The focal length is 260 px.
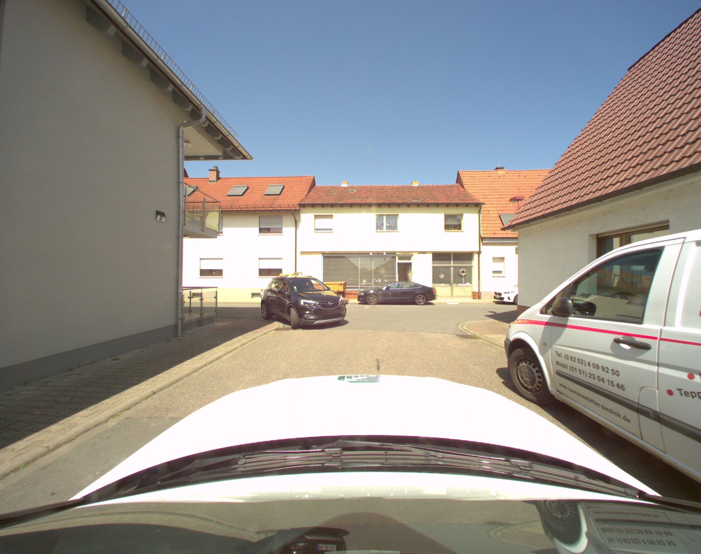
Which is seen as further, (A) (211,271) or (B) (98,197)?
(A) (211,271)

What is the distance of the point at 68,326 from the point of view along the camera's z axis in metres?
4.26

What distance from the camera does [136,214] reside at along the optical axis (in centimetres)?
555

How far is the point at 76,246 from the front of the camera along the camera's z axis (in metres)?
4.39

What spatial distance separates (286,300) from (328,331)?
1954 millimetres

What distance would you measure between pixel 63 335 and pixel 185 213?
378 cm

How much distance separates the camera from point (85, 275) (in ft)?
14.9

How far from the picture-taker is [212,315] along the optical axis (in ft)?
28.3

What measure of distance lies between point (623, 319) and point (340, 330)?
6.27 m

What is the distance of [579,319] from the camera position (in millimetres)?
2499

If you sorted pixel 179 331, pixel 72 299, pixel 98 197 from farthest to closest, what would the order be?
pixel 179 331
pixel 98 197
pixel 72 299

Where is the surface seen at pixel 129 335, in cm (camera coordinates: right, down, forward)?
(-462, 122, 538)

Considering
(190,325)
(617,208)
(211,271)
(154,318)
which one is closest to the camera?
(617,208)

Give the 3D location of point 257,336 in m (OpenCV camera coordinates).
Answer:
(-2.60, 1.60, 6.97)

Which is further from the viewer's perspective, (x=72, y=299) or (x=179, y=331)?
(x=179, y=331)

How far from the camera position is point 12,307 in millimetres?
3583

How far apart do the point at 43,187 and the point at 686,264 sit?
732 cm

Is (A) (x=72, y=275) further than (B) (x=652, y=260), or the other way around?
(A) (x=72, y=275)

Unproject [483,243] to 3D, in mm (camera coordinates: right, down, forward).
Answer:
(8717, -2131, 17879)

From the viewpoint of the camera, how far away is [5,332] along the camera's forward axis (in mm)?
3532

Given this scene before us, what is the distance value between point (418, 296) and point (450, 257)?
4930 mm

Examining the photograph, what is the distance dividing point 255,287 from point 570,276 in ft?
60.4

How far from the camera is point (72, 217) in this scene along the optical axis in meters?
4.31
